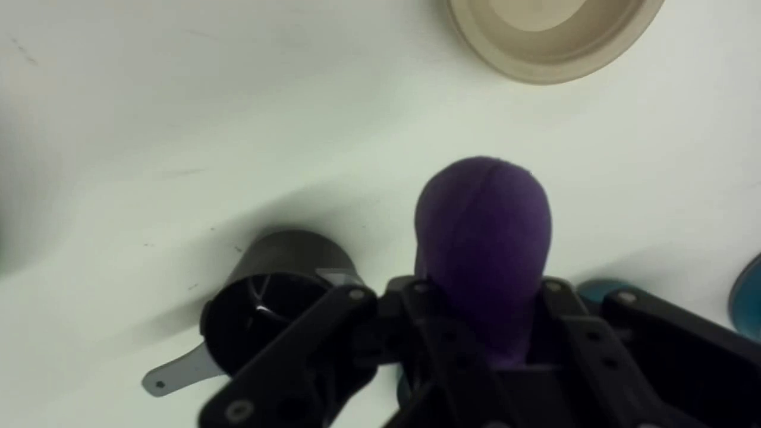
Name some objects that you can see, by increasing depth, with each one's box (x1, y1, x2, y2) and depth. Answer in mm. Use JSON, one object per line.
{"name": "beige paper bowl", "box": [448, 0, 663, 84], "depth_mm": 323}
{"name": "gray metal handle", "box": [142, 342, 225, 396], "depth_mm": 349}
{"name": "black cup", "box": [200, 230, 357, 376], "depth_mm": 371}

